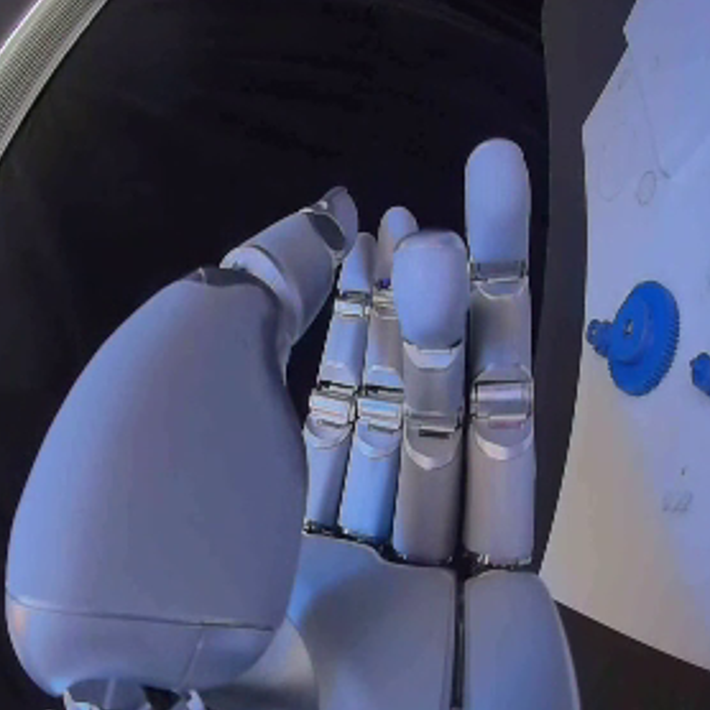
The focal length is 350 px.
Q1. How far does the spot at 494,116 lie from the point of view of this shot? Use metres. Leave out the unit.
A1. 0.695

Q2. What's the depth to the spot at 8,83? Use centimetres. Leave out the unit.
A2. 73.0

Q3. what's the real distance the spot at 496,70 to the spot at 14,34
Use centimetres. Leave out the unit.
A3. 178.5

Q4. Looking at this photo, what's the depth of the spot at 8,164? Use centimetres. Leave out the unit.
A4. 76.0

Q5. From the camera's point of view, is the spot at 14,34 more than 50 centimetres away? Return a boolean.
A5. True

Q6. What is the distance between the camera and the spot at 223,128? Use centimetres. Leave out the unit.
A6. 71.3

